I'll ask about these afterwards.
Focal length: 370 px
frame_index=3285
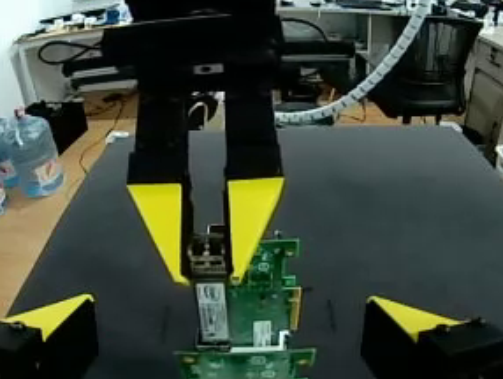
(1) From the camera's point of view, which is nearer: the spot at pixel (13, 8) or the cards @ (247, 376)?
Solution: The cards @ (247, 376)
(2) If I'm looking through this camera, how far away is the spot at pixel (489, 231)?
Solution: 421 millimetres
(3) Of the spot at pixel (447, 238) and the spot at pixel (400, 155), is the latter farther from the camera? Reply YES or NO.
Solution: YES
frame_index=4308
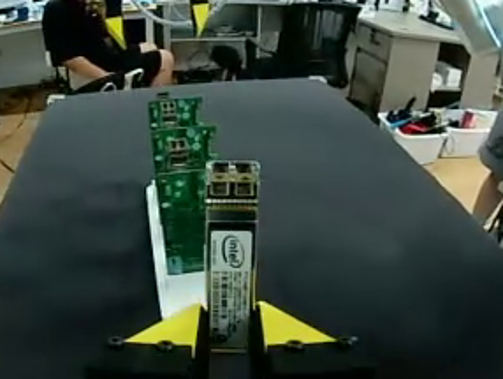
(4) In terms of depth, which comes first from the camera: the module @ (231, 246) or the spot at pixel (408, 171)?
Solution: The module @ (231, 246)
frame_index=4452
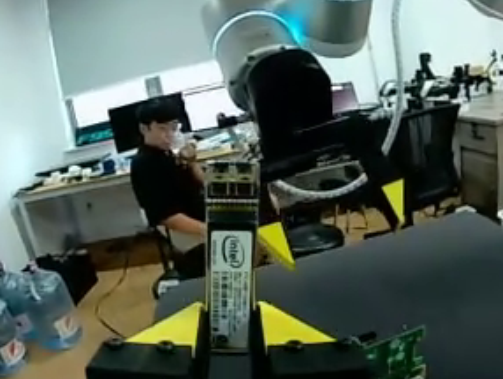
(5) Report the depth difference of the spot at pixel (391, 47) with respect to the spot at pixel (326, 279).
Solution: 2300 millimetres
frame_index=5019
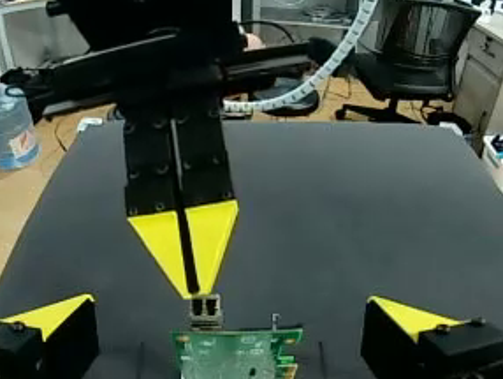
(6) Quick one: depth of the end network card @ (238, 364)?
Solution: 198 millimetres
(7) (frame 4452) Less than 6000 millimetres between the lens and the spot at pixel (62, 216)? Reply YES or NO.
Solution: YES
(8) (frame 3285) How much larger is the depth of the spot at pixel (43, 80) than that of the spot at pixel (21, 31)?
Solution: 369 millimetres
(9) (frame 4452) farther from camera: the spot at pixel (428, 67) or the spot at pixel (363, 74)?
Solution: The spot at pixel (363, 74)
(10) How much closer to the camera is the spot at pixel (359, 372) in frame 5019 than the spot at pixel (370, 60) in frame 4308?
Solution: 1814 millimetres
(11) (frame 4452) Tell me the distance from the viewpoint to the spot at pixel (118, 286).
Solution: 2382 millimetres
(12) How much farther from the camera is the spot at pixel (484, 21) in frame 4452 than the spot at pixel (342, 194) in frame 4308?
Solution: 2183 millimetres
